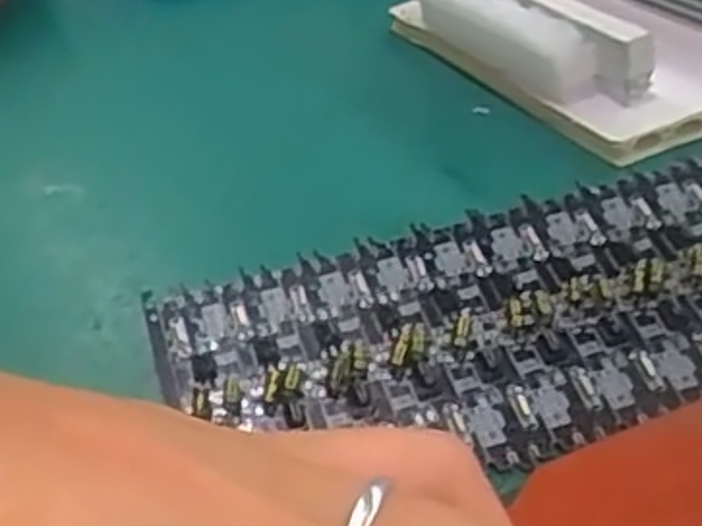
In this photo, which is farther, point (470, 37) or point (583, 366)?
point (470, 37)

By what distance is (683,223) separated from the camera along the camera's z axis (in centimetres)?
28.5

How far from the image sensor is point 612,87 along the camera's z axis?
1.211 feet

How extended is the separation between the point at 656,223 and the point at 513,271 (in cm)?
4.1

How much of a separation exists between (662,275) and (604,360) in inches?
1.18

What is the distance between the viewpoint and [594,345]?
26.0cm

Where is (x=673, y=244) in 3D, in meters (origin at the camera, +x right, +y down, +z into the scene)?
(0.083, -0.005, 0.280)

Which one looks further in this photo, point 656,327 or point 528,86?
point 528,86

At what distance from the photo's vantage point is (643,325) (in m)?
0.262

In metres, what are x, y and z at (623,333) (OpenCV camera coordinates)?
(0.066, 0.017, 0.261)

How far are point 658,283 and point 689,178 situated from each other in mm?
38

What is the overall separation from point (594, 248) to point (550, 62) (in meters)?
0.111

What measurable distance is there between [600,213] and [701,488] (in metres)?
0.120

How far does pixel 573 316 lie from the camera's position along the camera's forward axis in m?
0.265

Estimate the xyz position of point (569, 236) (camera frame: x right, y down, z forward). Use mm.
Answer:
(57, -7, 284)

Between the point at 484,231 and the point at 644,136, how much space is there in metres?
0.091

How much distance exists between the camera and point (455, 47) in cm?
43.3

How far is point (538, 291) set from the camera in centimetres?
27.3

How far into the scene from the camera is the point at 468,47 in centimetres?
42.3

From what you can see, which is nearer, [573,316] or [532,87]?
[573,316]

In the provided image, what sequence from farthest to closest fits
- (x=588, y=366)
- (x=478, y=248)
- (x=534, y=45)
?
(x=534, y=45), (x=478, y=248), (x=588, y=366)

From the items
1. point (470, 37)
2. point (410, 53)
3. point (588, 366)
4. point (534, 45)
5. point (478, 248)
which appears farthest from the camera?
point (410, 53)

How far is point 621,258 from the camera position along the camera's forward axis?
0.278 m
